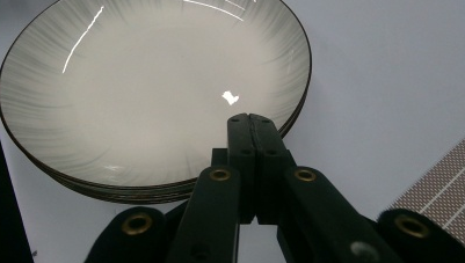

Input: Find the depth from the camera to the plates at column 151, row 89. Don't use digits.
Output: eighteen centimetres
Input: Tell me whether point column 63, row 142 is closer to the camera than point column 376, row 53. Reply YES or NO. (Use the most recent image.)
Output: YES
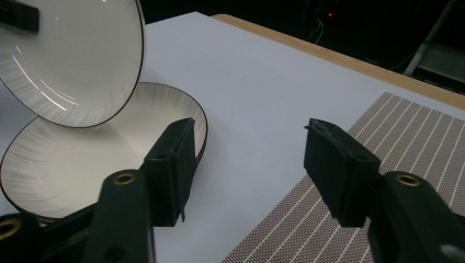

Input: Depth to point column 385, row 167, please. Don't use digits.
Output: twenty-five centimetres
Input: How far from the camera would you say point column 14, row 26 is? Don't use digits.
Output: twenty-three centimetres
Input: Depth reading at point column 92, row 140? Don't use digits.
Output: twenty-six centimetres
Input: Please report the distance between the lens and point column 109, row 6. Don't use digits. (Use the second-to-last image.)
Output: nineteen centimetres
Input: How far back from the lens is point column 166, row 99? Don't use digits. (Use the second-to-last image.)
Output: eighteen centimetres
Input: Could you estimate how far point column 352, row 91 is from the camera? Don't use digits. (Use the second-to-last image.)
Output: twenty centimetres
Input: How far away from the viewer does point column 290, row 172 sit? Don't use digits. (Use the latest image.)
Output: twenty-five centimetres
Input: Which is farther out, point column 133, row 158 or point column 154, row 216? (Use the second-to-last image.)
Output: point column 133, row 158
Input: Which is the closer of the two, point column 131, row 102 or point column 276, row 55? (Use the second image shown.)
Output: point column 131, row 102
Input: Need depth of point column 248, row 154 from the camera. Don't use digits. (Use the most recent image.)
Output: twenty-six centimetres
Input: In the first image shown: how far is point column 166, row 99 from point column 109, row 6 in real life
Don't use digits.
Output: nine centimetres
